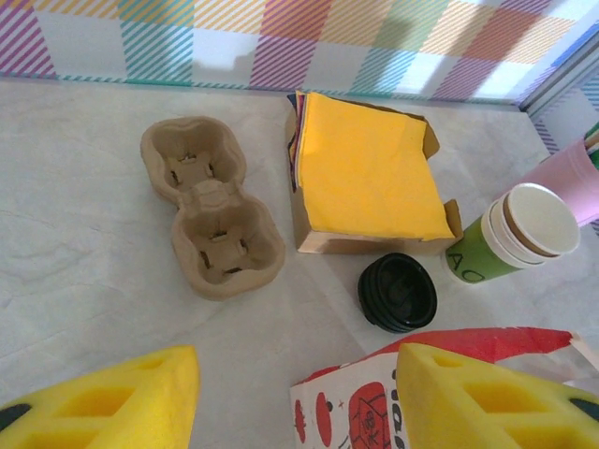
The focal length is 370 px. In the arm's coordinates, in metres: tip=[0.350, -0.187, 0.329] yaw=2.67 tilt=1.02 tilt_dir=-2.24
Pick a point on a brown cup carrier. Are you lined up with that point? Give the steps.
Brown cup carrier: pixel (227, 242)
Spot straight below the gripper: (199, 420)
Error right in the picture ≈ 0.009 m
Error up in the picture ≈ 0.178 m
Picture right, in the arm's axes = (cos(yaw), sin(yaw)) = (cos(2.67), sin(2.67)) = (-0.891, 0.454)
Picture up, in the arm's axes = (-sin(yaw), cos(yaw)) = (-0.454, -0.891)
Move = error right * picture right + error up * picture up = 0.009 * (-0.891, 0.454) + 0.178 * (-0.454, -0.891) = (-0.089, -0.155) m
Target = tip + move = (0.350, -0.187) + (-0.089, -0.155) = (0.261, -0.342) m
Length of the move = sqrt((-0.089)^2 + (-0.155)^2) = 0.179 m
Lined up (within 0.02 m)? 0.179 >= 0.02, so no
